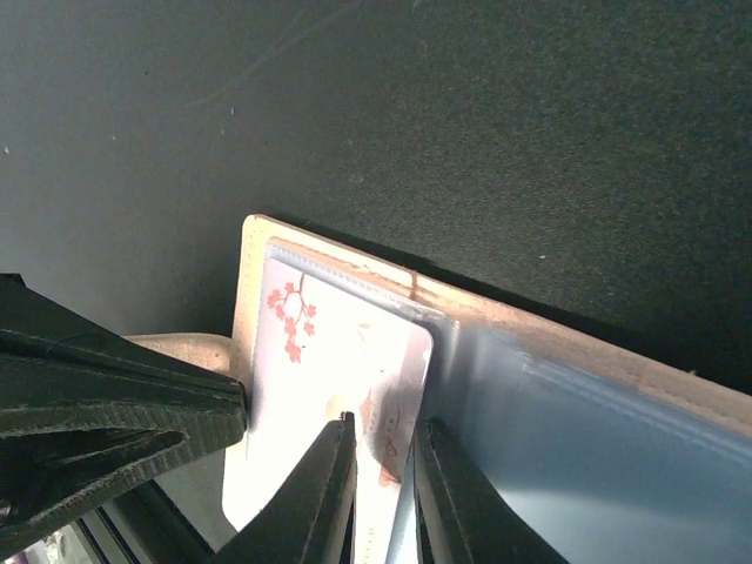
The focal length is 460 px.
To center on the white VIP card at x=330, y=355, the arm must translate left.
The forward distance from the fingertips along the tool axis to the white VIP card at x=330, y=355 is 2 centimetres.
